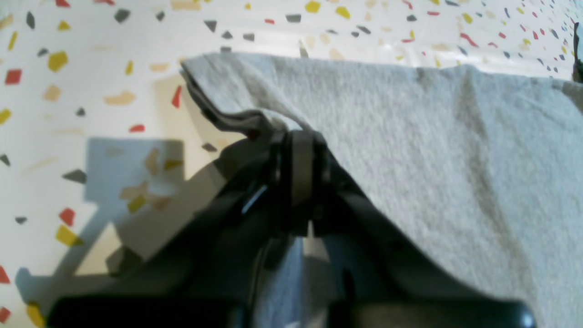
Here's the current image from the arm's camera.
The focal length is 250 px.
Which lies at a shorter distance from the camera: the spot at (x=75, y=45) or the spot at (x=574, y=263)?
spot at (x=75, y=45)

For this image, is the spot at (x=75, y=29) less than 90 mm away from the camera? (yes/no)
no

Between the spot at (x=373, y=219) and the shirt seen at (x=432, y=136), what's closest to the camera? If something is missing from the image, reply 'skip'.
spot at (x=373, y=219)

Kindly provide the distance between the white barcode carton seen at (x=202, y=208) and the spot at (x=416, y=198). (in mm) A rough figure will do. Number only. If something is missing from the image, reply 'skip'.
skip

